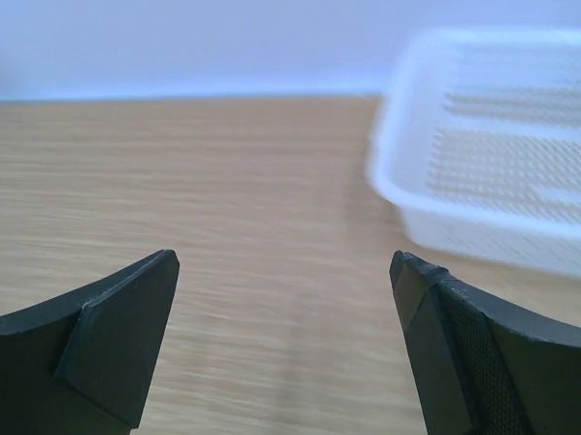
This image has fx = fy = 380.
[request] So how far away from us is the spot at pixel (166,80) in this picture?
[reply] 23.5 inches
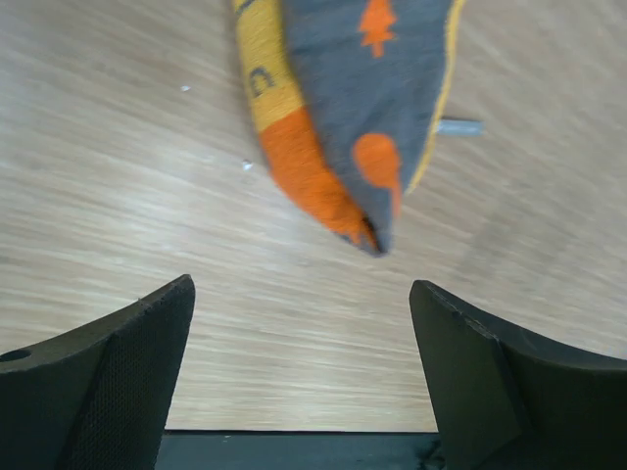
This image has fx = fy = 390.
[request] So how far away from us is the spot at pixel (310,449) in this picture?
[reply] 17.8 inches
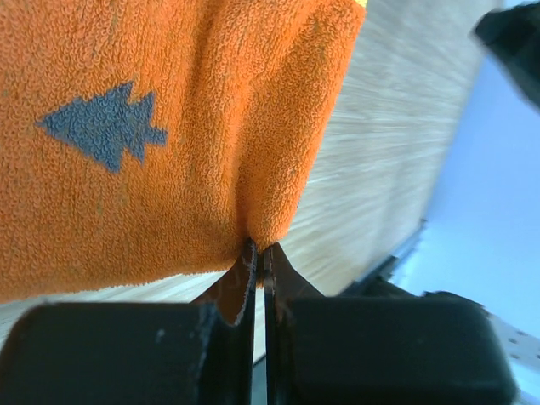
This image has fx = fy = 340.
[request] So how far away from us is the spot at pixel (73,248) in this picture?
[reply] 4.5 inches
